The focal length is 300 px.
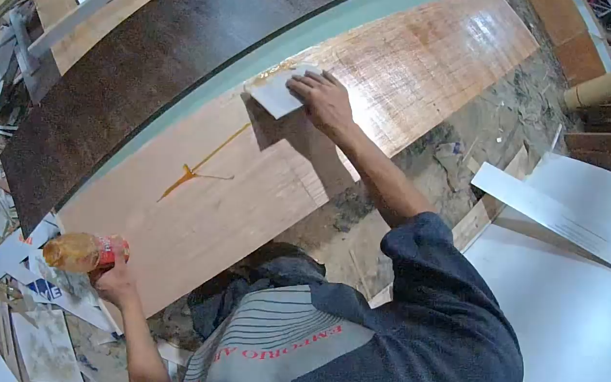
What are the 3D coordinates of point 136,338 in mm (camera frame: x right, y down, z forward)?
(-276, 245, 394)

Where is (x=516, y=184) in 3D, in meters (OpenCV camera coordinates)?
(1.404, -0.077, 1.615)

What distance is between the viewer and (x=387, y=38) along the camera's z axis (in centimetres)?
65.1

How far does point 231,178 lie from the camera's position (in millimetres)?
546

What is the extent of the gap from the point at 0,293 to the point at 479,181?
2.899 m

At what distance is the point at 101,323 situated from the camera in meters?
1.100

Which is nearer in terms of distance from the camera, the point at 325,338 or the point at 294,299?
the point at 325,338

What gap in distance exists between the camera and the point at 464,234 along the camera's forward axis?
5.046 ft

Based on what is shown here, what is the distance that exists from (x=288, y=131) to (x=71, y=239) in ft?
1.386

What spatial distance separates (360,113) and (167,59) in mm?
438

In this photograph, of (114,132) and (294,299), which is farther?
(114,132)

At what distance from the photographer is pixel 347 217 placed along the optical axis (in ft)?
4.938

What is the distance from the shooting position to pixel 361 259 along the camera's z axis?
145.7cm

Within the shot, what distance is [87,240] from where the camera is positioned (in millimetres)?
352

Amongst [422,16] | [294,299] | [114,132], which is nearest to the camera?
[294,299]

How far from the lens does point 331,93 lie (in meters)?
0.486

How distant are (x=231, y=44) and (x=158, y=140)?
270 millimetres

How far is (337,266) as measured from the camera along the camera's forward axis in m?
1.412

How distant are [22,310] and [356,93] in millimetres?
1860

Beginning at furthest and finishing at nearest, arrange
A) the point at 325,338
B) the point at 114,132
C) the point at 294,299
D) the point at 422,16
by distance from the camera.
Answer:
the point at 422,16
the point at 114,132
the point at 294,299
the point at 325,338

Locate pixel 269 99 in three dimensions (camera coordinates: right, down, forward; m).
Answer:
(-0.063, -0.168, 0.525)

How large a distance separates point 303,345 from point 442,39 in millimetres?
795

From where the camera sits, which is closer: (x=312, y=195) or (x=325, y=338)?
(x=325, y=338)
